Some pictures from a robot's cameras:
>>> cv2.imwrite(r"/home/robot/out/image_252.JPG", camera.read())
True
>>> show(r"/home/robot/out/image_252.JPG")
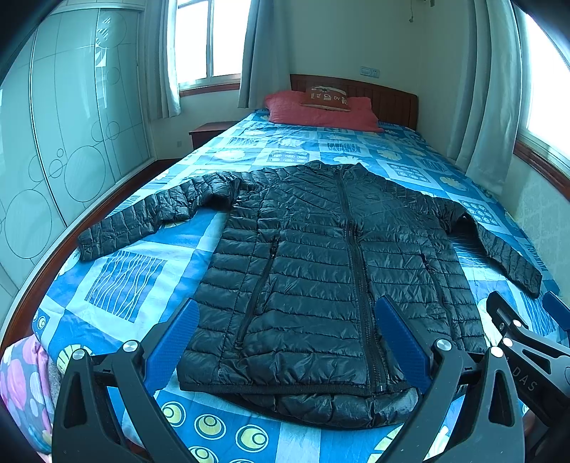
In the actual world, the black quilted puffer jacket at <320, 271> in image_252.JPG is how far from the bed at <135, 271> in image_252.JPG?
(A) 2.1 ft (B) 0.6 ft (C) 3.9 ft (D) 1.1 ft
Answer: D
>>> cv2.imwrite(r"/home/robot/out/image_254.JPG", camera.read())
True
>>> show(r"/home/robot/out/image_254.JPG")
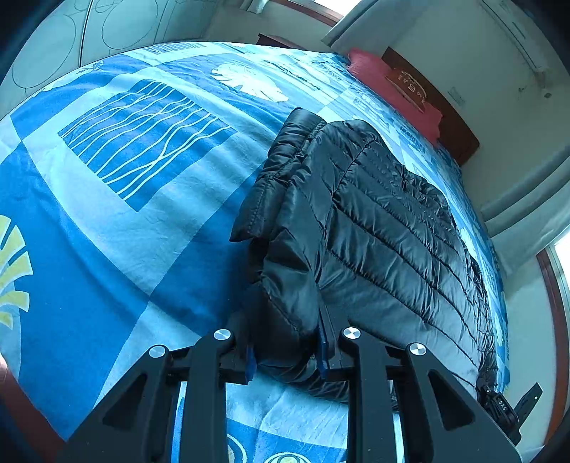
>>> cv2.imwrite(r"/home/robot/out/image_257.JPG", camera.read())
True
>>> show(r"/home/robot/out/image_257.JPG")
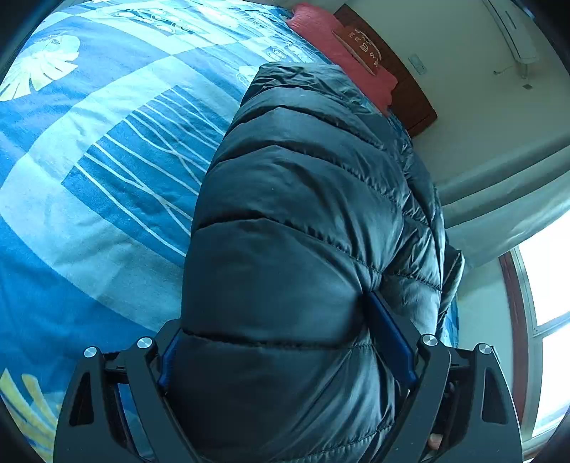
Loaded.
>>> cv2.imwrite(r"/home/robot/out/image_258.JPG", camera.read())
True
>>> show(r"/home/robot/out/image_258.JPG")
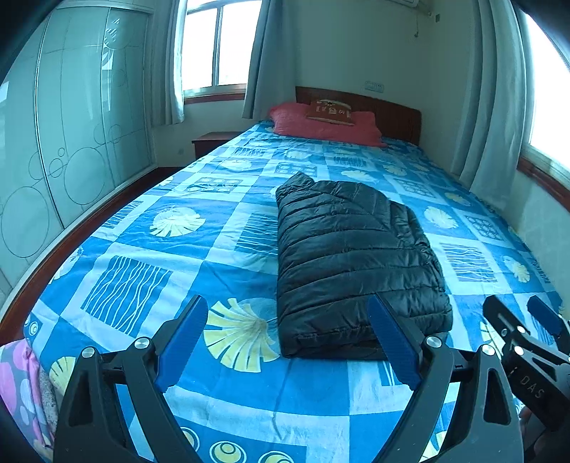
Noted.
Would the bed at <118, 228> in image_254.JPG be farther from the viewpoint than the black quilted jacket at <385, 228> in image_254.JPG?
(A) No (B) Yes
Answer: A
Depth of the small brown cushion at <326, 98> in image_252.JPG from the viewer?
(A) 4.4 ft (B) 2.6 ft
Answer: A
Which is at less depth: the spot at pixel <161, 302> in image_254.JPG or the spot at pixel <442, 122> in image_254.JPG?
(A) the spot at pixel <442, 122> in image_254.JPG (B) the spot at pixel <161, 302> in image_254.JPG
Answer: B
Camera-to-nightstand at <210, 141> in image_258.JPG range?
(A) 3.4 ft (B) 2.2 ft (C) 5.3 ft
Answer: C
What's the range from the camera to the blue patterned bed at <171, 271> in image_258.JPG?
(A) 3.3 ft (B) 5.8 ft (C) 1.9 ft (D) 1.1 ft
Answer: D
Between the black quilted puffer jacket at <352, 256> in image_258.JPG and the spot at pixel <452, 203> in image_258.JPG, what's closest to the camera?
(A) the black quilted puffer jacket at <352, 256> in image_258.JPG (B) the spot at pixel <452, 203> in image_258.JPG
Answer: A
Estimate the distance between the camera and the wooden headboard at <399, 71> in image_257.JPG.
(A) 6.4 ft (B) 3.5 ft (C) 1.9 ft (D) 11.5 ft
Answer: B
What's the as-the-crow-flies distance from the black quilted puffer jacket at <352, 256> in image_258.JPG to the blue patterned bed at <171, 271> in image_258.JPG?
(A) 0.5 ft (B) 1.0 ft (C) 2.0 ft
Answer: B
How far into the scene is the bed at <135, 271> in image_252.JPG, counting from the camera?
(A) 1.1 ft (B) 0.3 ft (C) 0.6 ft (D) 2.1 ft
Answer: A
